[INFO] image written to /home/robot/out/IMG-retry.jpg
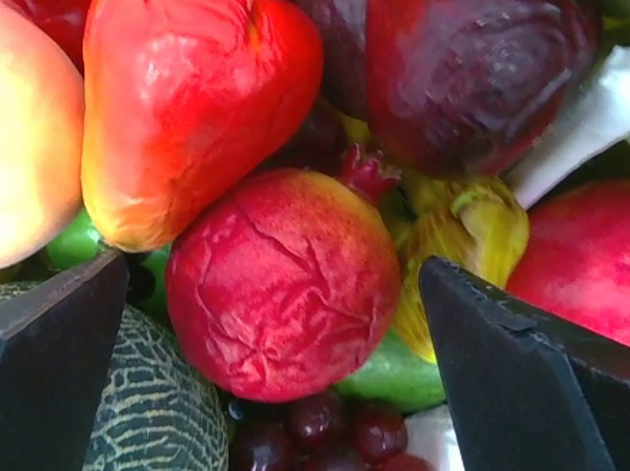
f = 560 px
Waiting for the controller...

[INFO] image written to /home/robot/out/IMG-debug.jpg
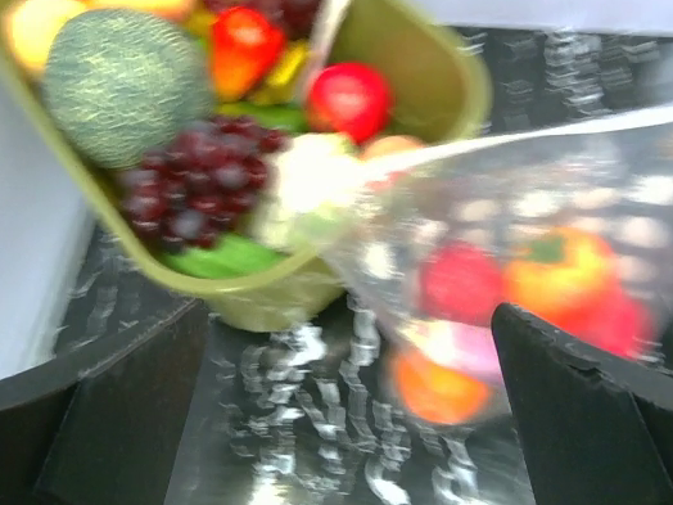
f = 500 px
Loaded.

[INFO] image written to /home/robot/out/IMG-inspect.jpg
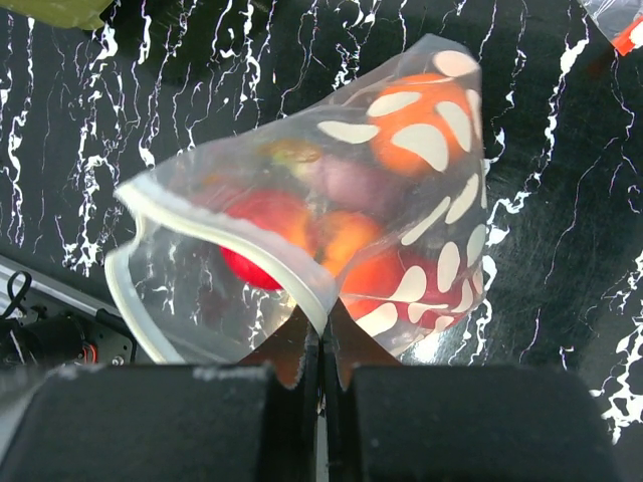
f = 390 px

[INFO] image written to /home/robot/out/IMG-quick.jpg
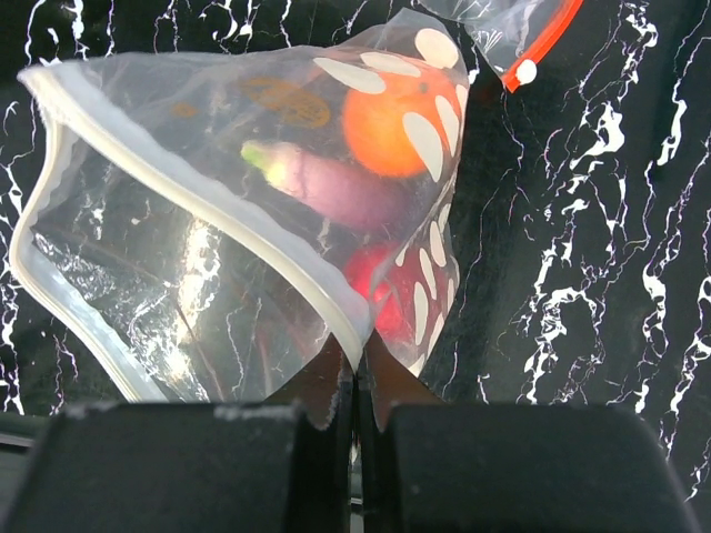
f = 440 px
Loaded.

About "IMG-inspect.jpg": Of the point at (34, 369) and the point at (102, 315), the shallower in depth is the point at (34, 369).
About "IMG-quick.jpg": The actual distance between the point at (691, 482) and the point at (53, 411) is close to 60.5 cm.
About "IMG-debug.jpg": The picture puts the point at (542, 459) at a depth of 11.3 cm.
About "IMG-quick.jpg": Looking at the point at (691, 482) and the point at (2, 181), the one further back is the point at (691, 482).
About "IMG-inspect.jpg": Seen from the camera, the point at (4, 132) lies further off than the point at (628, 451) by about 18.7 cm.
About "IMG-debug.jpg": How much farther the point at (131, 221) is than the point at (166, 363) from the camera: 21.5 cm.
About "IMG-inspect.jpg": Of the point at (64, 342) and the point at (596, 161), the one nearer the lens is the point at (596, 161).
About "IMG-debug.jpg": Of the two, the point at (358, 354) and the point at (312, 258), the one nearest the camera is the point at (312, 258).
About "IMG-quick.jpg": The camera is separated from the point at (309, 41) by 33.3 cm.
